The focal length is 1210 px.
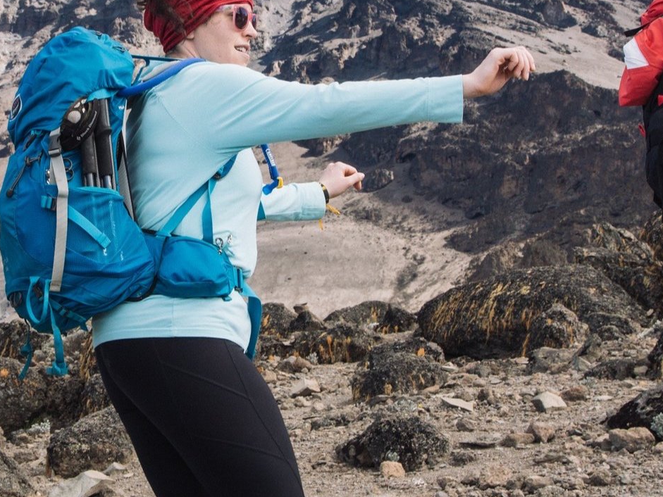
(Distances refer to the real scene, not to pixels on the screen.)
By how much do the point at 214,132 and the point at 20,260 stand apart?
53 centimetres

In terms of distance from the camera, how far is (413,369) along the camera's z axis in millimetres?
8863

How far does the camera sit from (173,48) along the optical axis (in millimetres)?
2996

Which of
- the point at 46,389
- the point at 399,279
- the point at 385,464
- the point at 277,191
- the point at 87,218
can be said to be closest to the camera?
the point at 87,218

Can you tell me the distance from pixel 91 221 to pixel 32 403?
7.60 metres

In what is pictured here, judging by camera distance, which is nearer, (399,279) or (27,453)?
(27,453)

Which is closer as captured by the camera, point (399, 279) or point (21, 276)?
point (21, 276)

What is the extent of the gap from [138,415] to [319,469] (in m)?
4.29

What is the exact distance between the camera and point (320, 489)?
650 cm

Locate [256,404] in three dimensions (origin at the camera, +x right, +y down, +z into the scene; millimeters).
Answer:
(-162, 332, 2614)

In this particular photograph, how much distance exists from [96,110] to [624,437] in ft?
14.4

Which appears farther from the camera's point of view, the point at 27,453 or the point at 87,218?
the point at 27,453

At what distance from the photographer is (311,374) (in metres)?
10.5

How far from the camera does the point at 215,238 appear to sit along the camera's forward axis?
2706 millimetres

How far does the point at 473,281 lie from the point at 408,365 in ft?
15.2

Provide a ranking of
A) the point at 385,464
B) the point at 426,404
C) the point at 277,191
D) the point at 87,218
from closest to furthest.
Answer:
the point at 87,218 → the point at 277,191 → the point at 385,464 → the point at 426,404

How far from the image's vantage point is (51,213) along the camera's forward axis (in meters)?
2.61

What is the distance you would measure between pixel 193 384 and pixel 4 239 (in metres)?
0.60

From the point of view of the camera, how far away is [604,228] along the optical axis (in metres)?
17.7

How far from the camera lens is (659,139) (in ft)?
11.5

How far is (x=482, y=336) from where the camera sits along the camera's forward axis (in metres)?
11.0

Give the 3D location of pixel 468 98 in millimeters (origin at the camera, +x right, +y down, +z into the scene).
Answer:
(296, -328, 2689)

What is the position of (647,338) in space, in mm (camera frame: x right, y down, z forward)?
(2447, 693, 10004)
